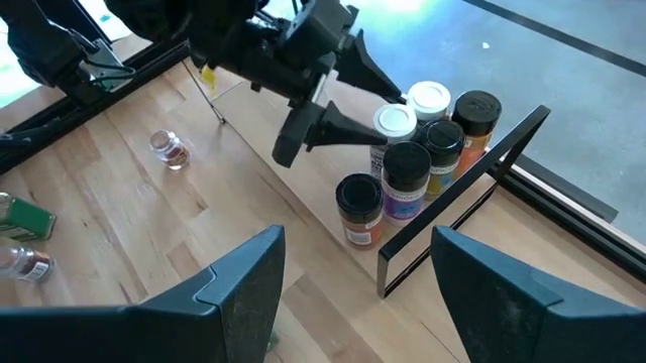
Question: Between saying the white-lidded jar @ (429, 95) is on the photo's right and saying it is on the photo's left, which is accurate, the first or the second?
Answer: the first

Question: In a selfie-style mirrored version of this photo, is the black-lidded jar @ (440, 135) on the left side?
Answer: yes

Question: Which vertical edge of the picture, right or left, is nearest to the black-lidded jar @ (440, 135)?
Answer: right

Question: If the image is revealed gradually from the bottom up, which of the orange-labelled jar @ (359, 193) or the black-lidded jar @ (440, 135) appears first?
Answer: the orange-labelled jar

